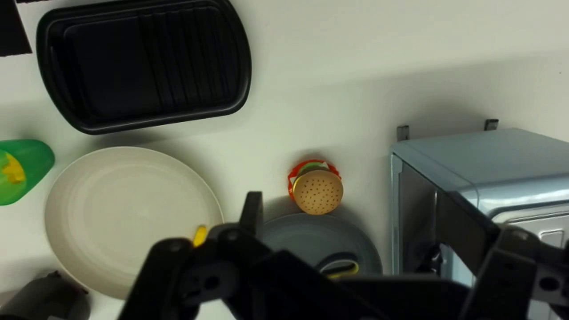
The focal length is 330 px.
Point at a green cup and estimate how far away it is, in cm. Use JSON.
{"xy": [40, 162], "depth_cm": 42.9}
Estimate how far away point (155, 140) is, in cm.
46.5
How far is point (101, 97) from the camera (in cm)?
43.6
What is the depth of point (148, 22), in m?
0.408
